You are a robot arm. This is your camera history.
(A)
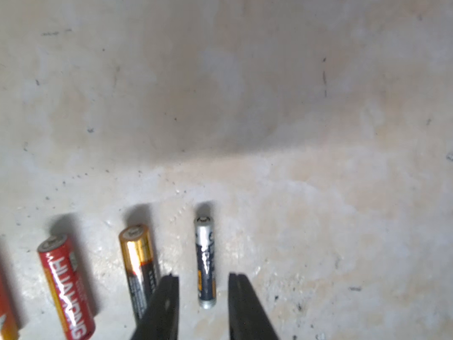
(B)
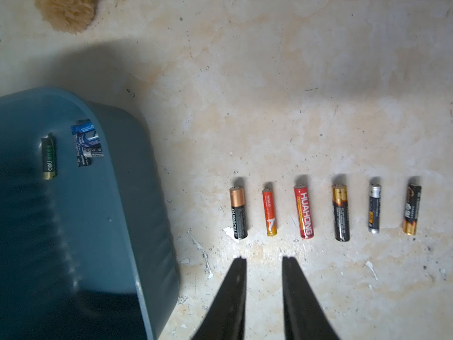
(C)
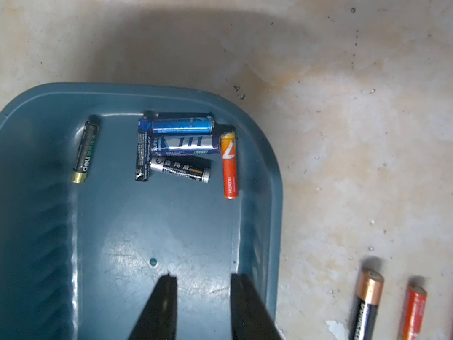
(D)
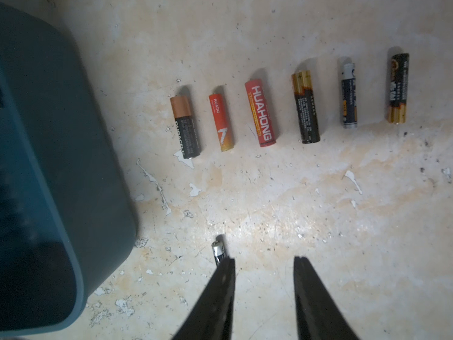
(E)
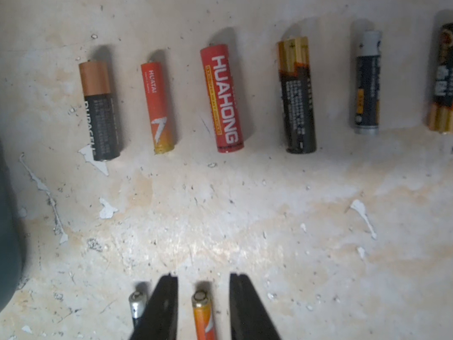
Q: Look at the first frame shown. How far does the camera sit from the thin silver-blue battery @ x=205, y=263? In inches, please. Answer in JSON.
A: {"value_in": 5.4}
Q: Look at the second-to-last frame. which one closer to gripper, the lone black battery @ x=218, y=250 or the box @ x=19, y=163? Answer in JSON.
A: {"value": "lone black battery"}
